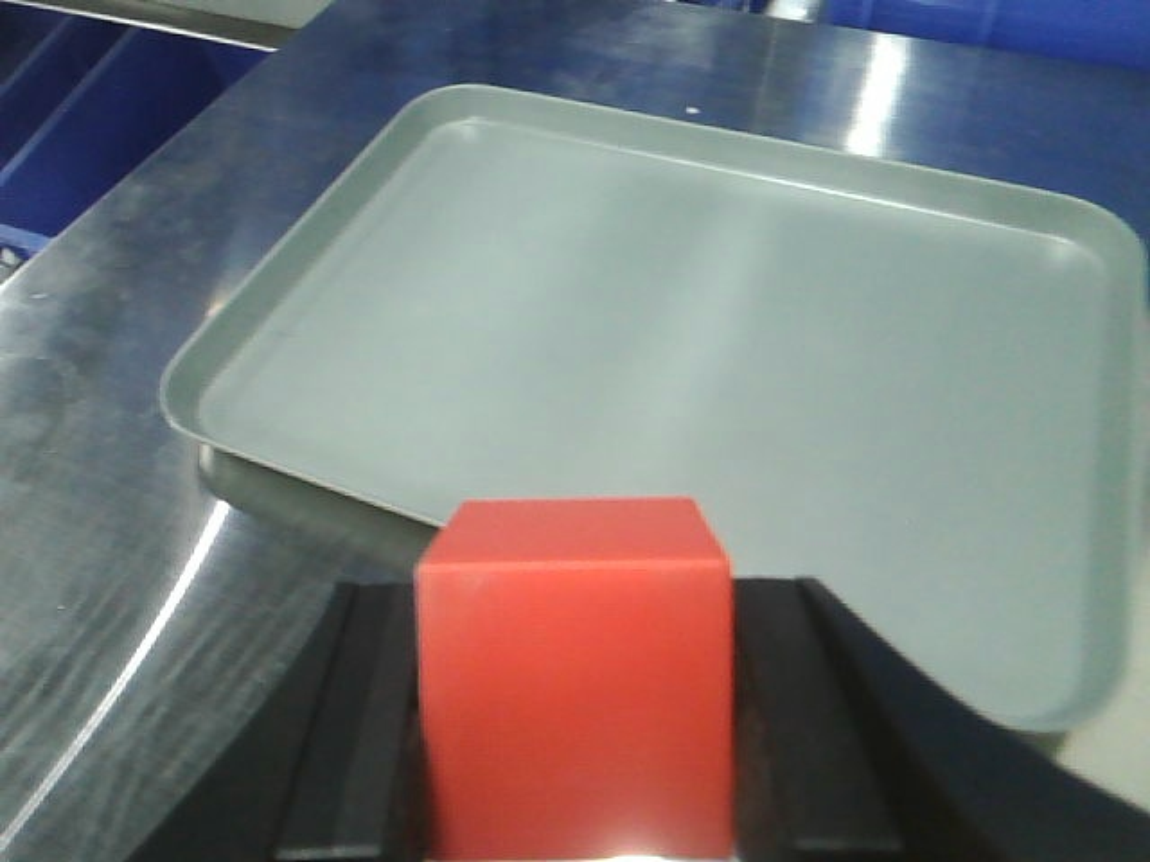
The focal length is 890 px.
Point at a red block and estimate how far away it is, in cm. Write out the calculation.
Pixel: (575, 683)
Endpoints: (420, 681), (734, 678)
Size in pixels = sqrt((734 - 420)^2 + (681 - 678)^2) = 314 px
Real size ≈ 3.3 cm
Depth = focal length * real size / size in pixels = 890 * 3.3 / 314 = 9.4 cm
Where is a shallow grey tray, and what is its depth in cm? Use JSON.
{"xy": [755, 324], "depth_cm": 35.2}
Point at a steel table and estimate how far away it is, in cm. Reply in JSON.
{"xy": [108, 413], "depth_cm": 34.3}
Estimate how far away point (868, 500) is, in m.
0.298
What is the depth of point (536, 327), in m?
0.358
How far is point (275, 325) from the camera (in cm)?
36.5
